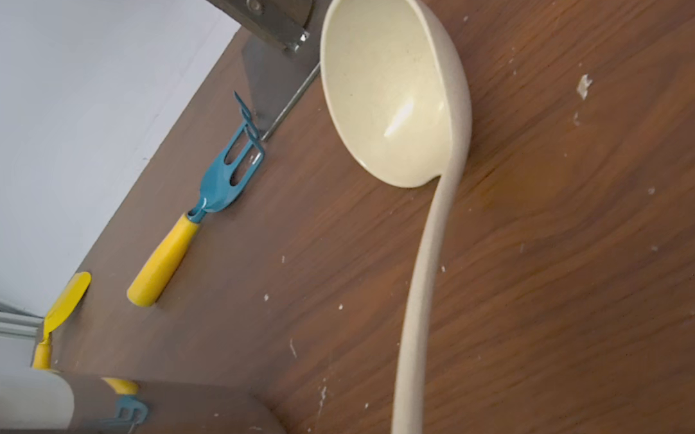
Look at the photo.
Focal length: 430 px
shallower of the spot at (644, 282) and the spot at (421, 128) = the spot at (644, 282)
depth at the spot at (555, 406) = 14.0 centimetres
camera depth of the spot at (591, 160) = 16.0 centimetres
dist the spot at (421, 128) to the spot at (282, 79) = 19.5 centimetres
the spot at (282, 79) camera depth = 36.7 centimetres
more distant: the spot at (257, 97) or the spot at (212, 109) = the spot at (212, 109)
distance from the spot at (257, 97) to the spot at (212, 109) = 9.7 centimetres
